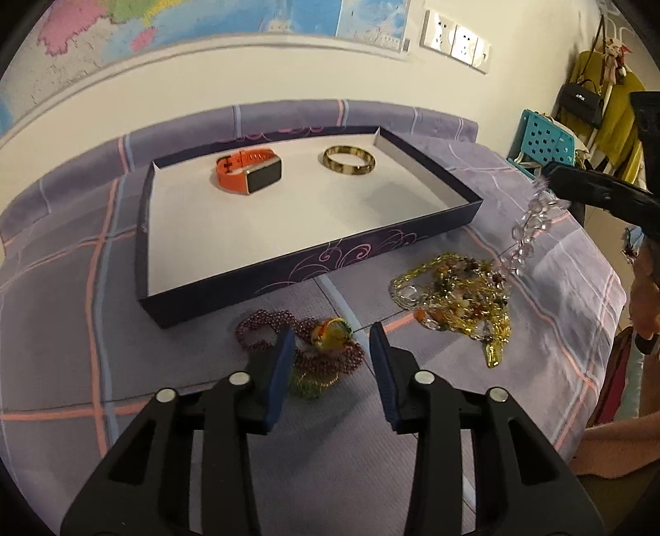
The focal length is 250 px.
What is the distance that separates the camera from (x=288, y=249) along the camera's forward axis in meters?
0.182

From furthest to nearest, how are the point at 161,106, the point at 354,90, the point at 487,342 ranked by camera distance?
the point at 354,90, the point at 161,106, the point at 487,342

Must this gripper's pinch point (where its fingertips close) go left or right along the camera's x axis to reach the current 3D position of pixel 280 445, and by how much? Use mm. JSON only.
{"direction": "left", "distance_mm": 25}

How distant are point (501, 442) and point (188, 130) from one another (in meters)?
0.399

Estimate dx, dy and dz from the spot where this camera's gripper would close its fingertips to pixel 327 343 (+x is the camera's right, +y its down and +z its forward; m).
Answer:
(-0.002, 0.006, 0.001)

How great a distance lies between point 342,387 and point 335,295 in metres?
0.060

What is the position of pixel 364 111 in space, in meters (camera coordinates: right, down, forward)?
(0.056, -0.264, 0.373)

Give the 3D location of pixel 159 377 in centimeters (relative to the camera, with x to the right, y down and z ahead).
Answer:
(-9.7, 6.2, 10.8)

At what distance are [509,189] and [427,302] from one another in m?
0.321

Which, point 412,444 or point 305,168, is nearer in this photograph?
point 412,444

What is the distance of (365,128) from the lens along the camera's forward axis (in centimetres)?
30.8

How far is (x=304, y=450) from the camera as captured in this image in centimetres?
9.9

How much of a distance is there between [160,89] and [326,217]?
0.296 meters

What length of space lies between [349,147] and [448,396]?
29.8 cm

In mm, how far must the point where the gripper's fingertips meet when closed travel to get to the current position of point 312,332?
11

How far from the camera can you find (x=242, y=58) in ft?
0.799

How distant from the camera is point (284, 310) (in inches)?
5.93

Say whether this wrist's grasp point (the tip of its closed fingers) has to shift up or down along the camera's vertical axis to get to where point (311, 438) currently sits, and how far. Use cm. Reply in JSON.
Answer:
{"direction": "down", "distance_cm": 5.0}

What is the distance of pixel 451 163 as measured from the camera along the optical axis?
0.338m

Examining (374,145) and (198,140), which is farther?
(374,145)

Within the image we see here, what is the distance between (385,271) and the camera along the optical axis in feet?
0.598

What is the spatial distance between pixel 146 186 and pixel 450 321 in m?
0.270

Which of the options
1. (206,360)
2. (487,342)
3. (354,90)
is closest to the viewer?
(206,360)

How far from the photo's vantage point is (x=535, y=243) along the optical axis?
24.2 cm

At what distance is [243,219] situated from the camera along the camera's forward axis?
0.197 metres

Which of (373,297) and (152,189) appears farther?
(152,189)

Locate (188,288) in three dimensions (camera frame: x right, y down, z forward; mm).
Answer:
(-75, 11, 117)
